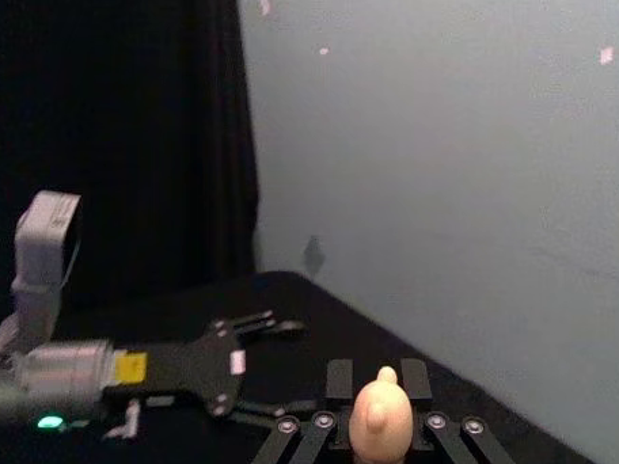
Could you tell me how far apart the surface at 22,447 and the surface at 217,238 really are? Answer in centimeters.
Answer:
Looks like 54.8 cm.
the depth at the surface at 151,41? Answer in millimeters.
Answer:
That's 951 mm.
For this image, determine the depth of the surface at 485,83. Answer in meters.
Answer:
0.516 m from the camera.
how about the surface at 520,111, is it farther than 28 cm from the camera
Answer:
yes
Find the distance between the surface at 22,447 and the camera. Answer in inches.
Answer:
21.2 in from the camera.
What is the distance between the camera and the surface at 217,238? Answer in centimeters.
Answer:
Depth: 104.2 cm.
